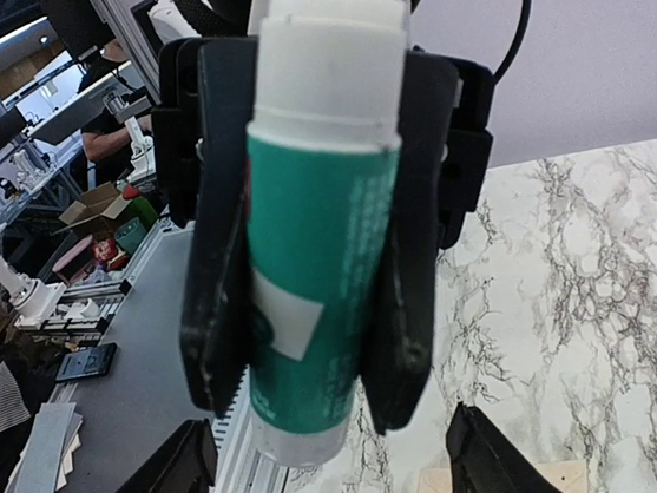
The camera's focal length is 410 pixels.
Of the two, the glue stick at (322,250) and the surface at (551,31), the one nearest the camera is the glue stick at (322,250).
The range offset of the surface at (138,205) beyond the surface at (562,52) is 79 inches.
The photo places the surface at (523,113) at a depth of 25 inches.
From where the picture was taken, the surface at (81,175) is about 125 inches away.
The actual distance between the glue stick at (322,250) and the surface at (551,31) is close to 27 inches.
